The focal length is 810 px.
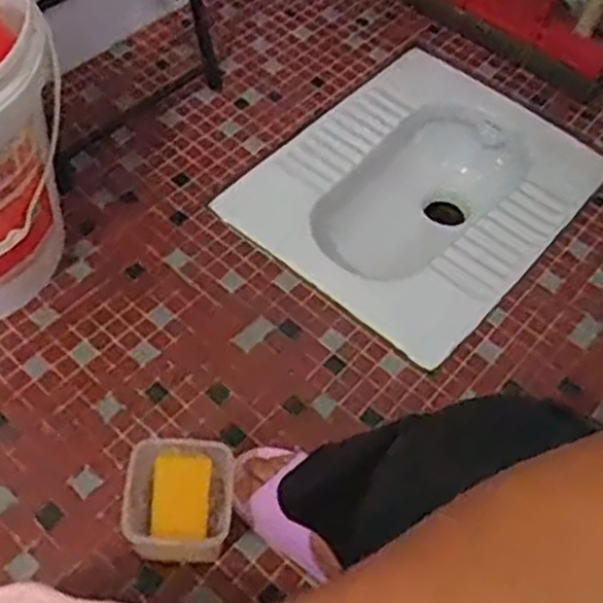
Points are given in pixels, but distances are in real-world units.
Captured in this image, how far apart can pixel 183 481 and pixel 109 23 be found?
70.5 centimetres

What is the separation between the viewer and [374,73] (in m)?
1.26

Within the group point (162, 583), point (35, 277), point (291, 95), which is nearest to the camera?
point (162, 583)

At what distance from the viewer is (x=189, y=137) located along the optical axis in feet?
3.79

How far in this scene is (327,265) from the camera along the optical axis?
1059 mm

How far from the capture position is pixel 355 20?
126.7 centimetres

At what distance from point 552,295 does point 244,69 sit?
1.831 feet

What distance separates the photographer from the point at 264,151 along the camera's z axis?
1.16 m

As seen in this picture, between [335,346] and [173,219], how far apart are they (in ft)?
0.92

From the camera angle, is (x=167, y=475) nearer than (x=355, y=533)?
No

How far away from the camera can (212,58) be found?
1188 mm

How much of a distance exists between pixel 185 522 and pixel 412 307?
1.323 ft

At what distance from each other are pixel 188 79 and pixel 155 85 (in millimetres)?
58

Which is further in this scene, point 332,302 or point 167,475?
point 332,302

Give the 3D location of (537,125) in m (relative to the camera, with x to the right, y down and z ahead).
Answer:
(0.357, -0.267, 1.225)

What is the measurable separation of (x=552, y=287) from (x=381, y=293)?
219 millimetres

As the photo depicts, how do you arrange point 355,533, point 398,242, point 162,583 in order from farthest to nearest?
1. point 398,242
2. point 162,583
3. point 355,533

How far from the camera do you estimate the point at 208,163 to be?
45.16 inches

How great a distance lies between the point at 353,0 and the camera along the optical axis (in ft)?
4.37

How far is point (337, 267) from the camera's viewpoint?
1062 millimetres

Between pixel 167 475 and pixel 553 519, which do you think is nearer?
pixel 553 519

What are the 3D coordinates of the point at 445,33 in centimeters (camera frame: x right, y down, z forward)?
(23.1, -43.2, 129.2)

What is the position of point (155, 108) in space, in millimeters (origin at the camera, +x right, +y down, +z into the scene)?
(-211, -280, 1157)
